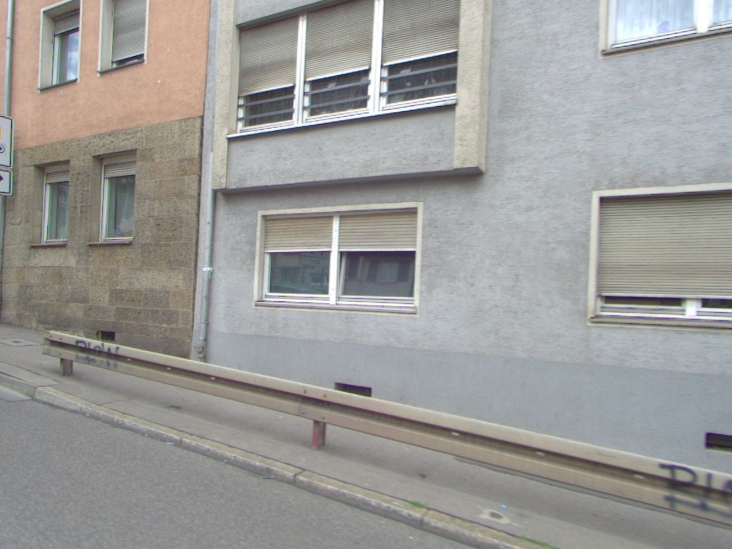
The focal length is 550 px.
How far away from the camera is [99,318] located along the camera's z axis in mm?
9616

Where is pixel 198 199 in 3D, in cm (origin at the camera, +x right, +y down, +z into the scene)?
(-265, -113, 863)

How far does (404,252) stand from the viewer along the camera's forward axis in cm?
718

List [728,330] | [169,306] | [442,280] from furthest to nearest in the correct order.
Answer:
[169,306], [442,280], [728,330]

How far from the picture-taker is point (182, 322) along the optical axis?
28.3 ft

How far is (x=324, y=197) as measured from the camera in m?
7.58

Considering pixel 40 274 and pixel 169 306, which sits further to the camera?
pixel 40 274

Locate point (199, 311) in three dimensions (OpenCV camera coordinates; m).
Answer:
(-2.63, 0.56, 8.55)

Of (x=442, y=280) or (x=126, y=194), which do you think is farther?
(x=126, y=194)

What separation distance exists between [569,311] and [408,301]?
192 centimetres

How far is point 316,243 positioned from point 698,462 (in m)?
4.97

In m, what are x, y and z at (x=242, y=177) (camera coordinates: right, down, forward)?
(-1.78, -1.35, 7.99)

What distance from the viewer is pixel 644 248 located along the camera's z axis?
579 cm

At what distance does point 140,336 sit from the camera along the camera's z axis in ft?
29.7

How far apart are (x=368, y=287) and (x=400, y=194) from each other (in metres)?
1.23

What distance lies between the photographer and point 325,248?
765 cm

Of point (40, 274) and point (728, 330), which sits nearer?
point (728, 330)

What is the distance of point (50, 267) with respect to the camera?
10.4 meters

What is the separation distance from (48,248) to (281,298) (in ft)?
18.2

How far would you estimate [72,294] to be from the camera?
9.99 metres

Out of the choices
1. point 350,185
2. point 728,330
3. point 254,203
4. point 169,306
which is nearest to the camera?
point 728,330

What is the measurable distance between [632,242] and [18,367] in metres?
7.58

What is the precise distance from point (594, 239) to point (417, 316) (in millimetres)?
2135
